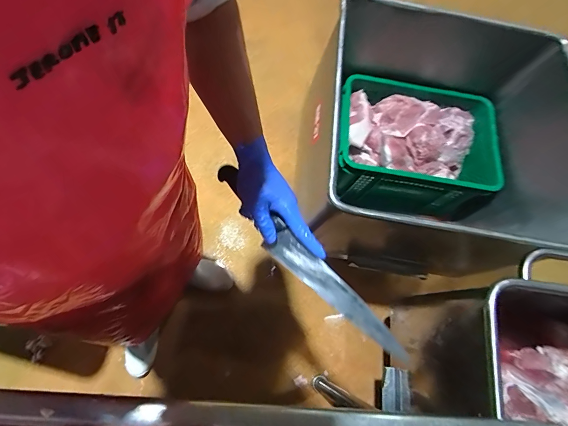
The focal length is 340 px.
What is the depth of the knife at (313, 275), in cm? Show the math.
Opposite edges: (218, 171), (406, 363)
True size across the line of sight ≈ 37.2 cm
Apparent size = sqrt((406 - 218)^2 + (363 - 171)^2) = 269 px
Distance = focal length * true size / apparent size = 340 * 37.2 / 269 = 47.0 cm
